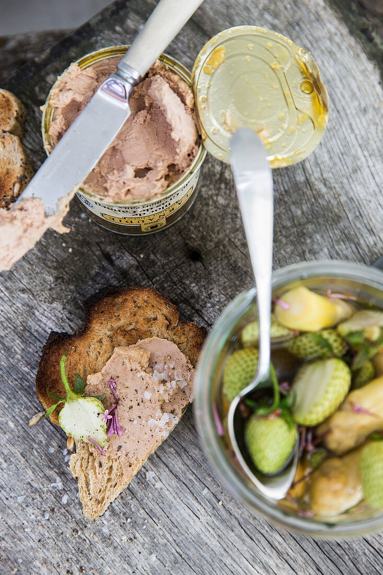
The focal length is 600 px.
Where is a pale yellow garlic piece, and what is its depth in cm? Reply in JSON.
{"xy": [336, 484], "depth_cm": 24.6}
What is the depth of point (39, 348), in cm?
33.4
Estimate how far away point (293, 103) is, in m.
0.283
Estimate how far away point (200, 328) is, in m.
0.323
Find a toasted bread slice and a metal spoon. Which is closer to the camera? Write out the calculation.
Toasted bread slice: at (92, 356), depth ≈ 32.2 cm
Metal spoon: at (262, 263), depth ≈ 24.3 cm
Compare the depths: 24.3 < 32.2
Closer: metal spoon
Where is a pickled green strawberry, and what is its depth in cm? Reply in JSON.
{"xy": [80, 413], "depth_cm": 30.7}
